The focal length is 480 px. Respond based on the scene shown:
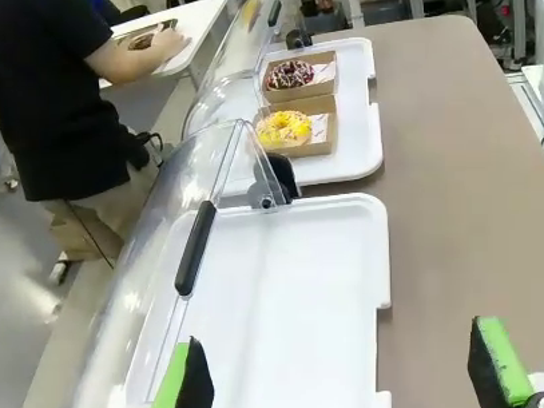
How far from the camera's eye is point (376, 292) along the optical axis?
0.516m

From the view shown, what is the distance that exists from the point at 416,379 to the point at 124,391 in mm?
284

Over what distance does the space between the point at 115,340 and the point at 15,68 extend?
744 millimetres

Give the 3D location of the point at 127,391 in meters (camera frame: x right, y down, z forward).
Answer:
(-0.103, 0.132, 0.315)

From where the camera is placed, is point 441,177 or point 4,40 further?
point 4,40

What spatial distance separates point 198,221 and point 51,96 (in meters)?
0.705

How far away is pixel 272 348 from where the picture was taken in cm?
51.7

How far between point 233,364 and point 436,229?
295 mm

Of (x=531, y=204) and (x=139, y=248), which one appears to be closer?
(x=139, y=248)

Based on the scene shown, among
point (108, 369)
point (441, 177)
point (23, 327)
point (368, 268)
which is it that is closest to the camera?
point (108, 369)

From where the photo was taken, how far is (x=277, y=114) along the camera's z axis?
0.816 m

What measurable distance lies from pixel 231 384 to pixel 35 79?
29.17 inches

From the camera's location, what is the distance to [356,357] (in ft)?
1.576

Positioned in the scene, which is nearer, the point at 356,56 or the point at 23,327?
the point at 356,56

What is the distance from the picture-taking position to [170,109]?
292.4cm

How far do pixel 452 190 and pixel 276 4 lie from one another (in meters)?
0.413

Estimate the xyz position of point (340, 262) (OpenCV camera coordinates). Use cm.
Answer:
(8.2, 7.1, 57.8)

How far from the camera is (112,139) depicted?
1.088 m

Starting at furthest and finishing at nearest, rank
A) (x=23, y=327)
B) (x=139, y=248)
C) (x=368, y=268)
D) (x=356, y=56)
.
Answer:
(x=23, y=327) → (x=356, y=56) → (x=368, y=268) → (x=139, y=248)

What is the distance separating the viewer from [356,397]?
1.464 ft

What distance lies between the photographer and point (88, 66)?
0.962 m

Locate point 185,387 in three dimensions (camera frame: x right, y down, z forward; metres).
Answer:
(-0.022, 0.046, 0.115)

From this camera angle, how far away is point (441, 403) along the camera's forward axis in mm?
422
